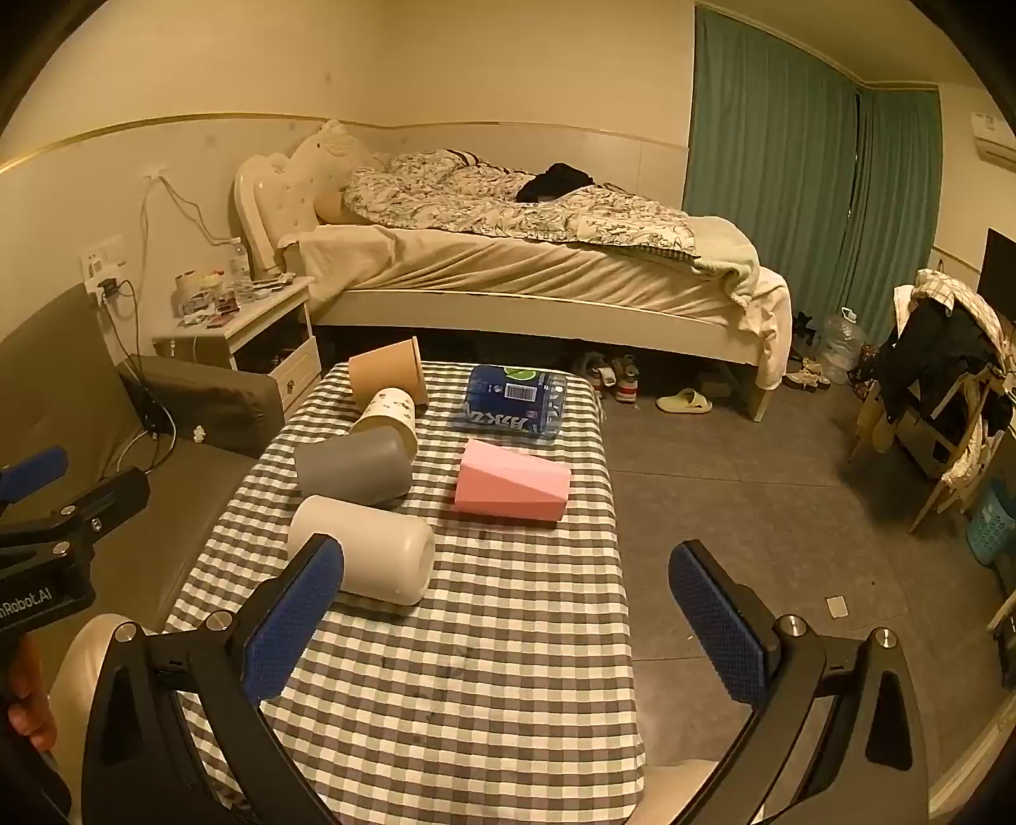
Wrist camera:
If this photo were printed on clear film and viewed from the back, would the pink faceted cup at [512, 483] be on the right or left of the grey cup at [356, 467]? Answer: left
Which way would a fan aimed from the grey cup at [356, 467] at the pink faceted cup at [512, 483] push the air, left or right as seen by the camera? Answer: right
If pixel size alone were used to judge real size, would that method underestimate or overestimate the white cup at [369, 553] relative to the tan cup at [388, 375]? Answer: overestimate
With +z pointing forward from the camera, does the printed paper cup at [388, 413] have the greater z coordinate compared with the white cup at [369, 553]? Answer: yes
